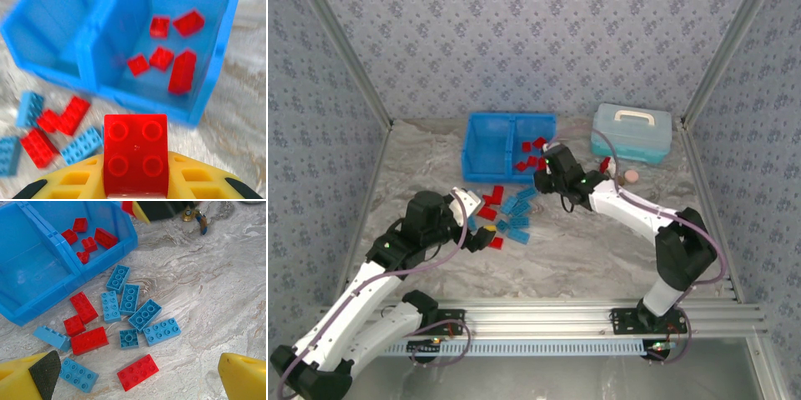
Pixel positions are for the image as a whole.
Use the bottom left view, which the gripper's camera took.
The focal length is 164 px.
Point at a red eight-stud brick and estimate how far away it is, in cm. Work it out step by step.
Pixel: (137, 372)
Endpoints: (121, 382), (154, 361)
Size in pixels = sqrt((154 - 121)^2 + (382 - 361)^2) = 39 px
Physical size: about 6.3 cm
Distance from the camera = focal length * physical size / size in pixels = 164 * 6.3 / 39 = 26.5 cm
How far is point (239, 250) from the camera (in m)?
0.404
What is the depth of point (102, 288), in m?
0.373
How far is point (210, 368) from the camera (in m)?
0.279
